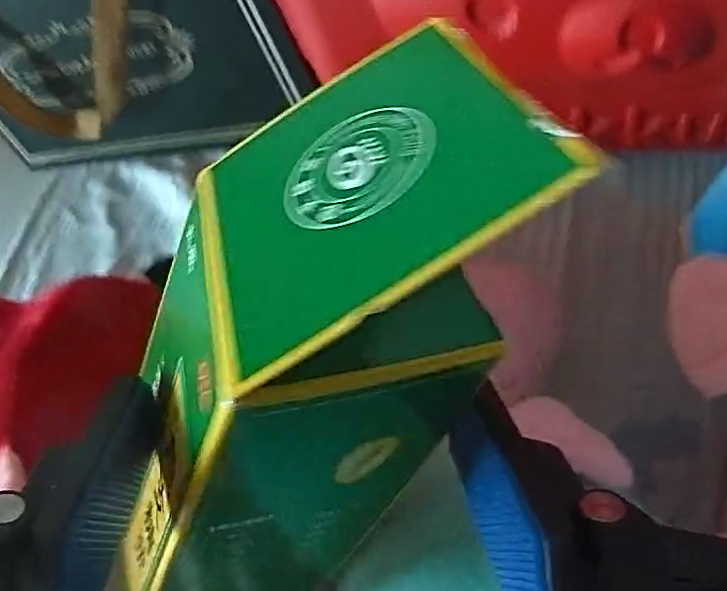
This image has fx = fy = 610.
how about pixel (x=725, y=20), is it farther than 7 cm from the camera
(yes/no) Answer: yes
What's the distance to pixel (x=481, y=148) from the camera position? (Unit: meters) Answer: The camera is 0.081 m from pixel (x=481, y=148).
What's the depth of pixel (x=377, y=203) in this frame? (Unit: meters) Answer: About 0.084 m from the camera.
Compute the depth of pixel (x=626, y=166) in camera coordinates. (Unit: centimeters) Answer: Roughly 27.2 cm from the viewpoint.
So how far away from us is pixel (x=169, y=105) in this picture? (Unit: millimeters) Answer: Around 343 mm.
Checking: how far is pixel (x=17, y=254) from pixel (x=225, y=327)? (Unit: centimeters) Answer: I'd say 37.4 cm.
